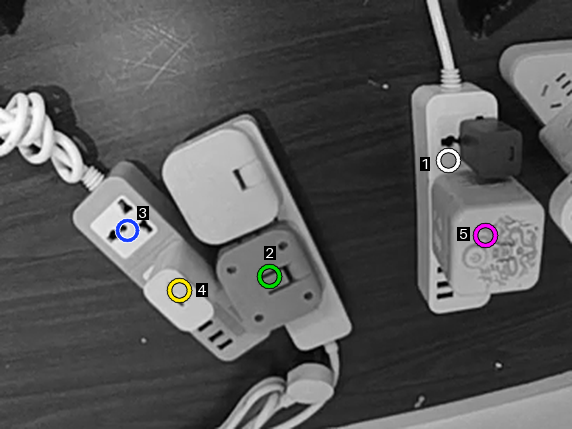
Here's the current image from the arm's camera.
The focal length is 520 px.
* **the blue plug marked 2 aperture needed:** 0.059 metres.
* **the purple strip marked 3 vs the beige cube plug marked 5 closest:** The beige cube plug.
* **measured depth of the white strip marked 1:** 0.308 metres.
